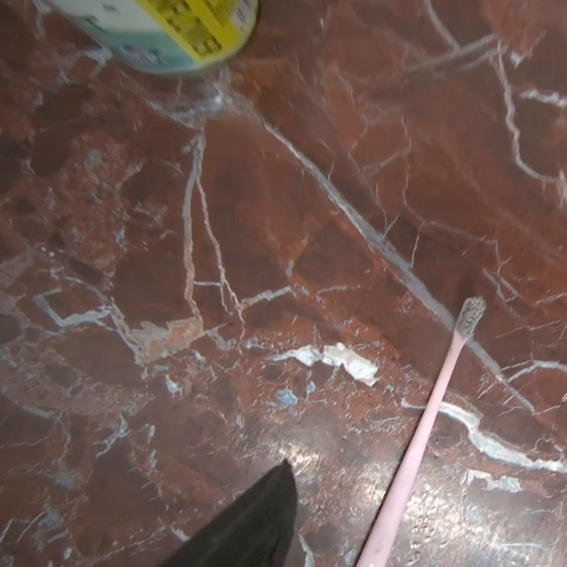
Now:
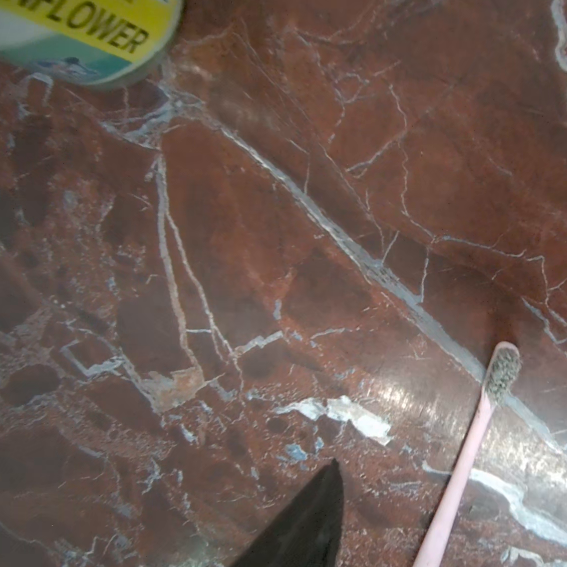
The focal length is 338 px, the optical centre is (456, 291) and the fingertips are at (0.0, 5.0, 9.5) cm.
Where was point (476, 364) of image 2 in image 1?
[449, 316]
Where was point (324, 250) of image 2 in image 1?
[338, 223]
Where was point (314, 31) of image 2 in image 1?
[350, 74]
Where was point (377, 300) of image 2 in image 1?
[377, 264]
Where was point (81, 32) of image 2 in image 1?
[179, 35]
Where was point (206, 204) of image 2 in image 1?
[237, 178]
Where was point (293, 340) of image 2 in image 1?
[300, 294]
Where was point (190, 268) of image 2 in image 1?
[210, 228]
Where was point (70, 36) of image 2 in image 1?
[170, 36]
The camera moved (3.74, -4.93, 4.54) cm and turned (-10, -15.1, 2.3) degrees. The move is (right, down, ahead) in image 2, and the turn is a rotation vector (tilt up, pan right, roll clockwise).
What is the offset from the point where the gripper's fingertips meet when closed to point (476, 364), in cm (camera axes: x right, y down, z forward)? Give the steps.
Same point in image 1: (449, 316)
Lens distortion: small
Without the rotation = (449, 316) rotated by (10, 15.1, -2.3) degrees = (540, 255)
Disparity in y = 255 - 364 = -109 px
Pixels from centre = 255 - 291 = -36 px
Depth = (focal length * move down - pixels from centre * move ahead) / disparity = (338 * (-4.93) - (-36) * 4.54) / (-109) = (-1666.34 - (-163.44)) / (-109) = -1502.9 / (-109) = 13.8 cm
Right of the camera: about 0.8 cm
Down from the camera: about 2.8 cm
From the fingertips = (right, down, depth) - fingertips = (0.8, 2.8, 13.8) - (0.0, 5.0, 9.5) = (0.8, -2.2, 4.3) cm
Would the fingertips close on that exact spot? no
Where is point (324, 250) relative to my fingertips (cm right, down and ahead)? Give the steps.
Same point in image 1: (338, 223)
Lens distortion: small
Without the rotation = (338, 223) rotated by (10, 15.1, -2.3) degrees = (425, 167)
Disparity in x = 425 - 324 = 101 px
Pixels from centre = 425 - 456 = -31 px
Depth = (focal length * move right - pixels from centre * move ahead) / disparity = (338 * 3.74 - (-31) * 4.54) / 101 = (1264.12 - (-140.74)) / 101 = 1404.86 / 101 = 13.9 cm
Right of the camera = (x - centre x) * depth / focal length = (324 - 456) * 13.9 / 338 = -5.4 cm
Down from the camera = (y - centre y) * depth / focal length = (250 - 291) * 13.9 / 338 = -1.7 cm
From the fingertips = (right, down, depth) - fingertips = (-5.4, -1.7, 13.9) - (0.0, 5.0, 9.5) = (-5.4, -6.7, 4.4) cm
Would the fingertips close on that exact spot? no
